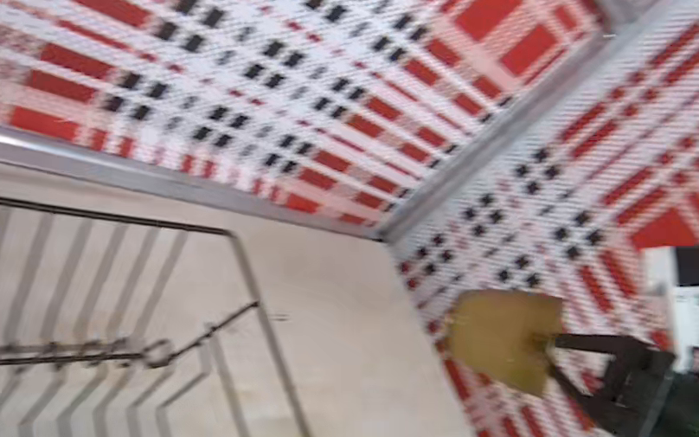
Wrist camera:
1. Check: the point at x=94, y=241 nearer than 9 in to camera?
No
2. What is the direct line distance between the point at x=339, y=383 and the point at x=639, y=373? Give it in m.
~0.343 m
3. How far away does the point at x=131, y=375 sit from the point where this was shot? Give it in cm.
Around 47.8 cm.
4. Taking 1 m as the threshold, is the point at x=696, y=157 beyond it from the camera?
No
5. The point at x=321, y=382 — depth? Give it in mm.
644 mm from the camera.
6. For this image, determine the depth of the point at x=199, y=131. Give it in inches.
Somewhere near 27.4 in.
